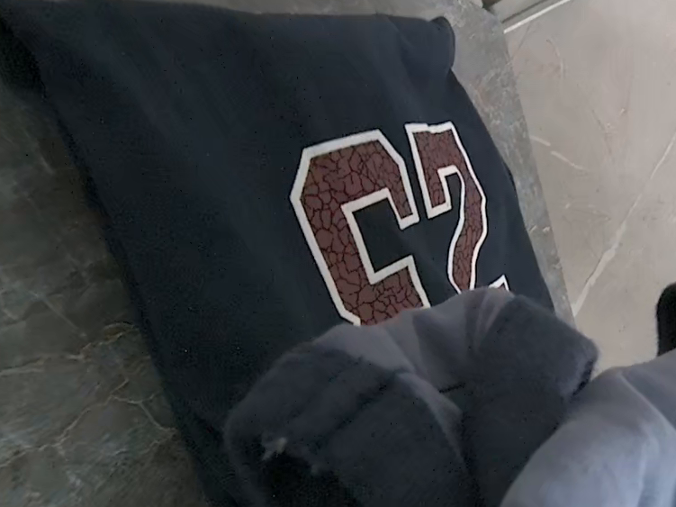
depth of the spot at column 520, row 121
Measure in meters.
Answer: Depth: 0.448 meters.
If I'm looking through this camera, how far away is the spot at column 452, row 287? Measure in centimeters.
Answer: 27.0 centimeters from the camera.
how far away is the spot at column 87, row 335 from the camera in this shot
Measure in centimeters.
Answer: The depth is 20.8 centimeters.
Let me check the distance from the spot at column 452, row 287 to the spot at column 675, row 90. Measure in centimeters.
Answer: My estimate is 28.7 centimeters.
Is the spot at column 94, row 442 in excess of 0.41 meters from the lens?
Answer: no
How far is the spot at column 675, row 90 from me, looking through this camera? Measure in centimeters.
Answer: Close to 41.9 centimeters.
